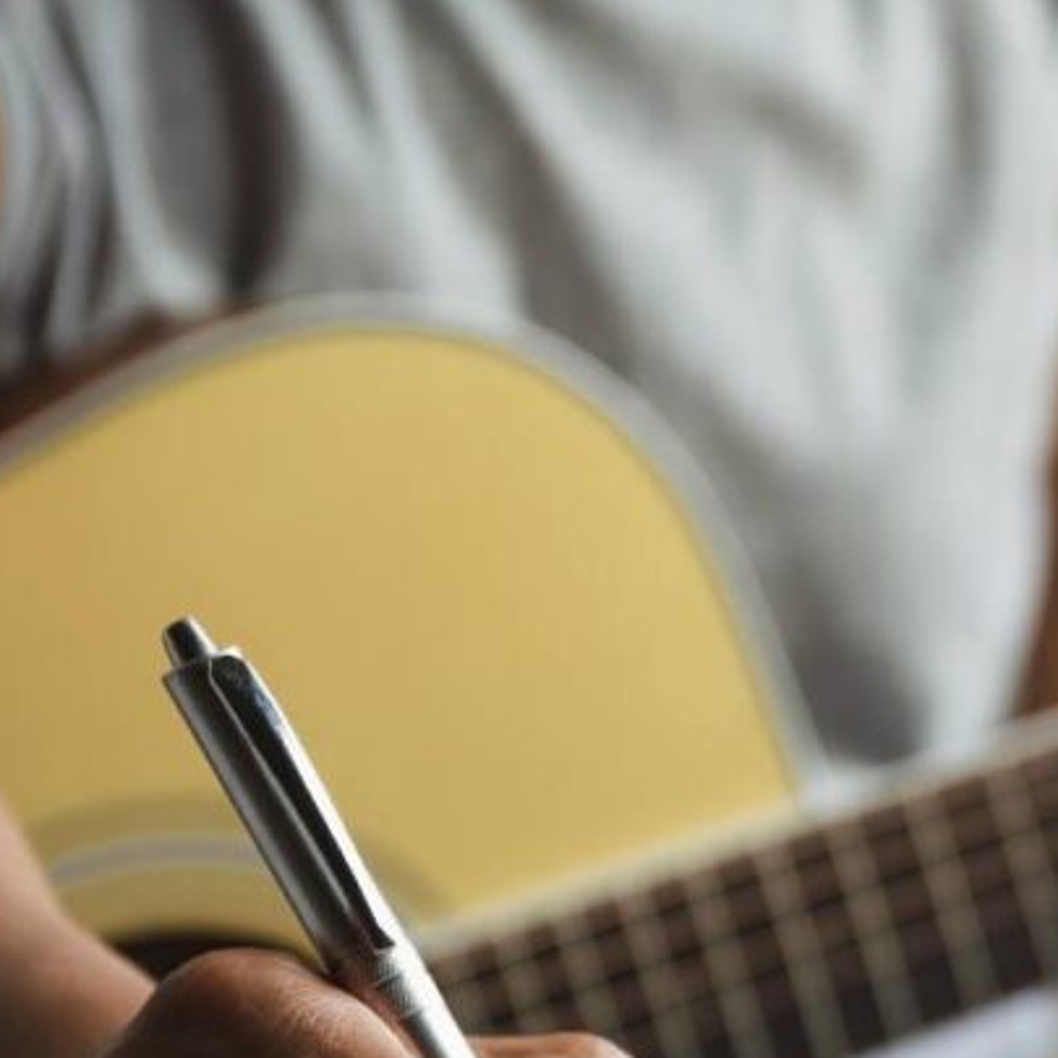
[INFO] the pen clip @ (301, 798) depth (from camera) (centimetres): 58.2
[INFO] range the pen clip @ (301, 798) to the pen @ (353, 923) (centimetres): 2.0
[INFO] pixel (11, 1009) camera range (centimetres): 68.7
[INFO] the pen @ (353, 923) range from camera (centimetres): 59.0
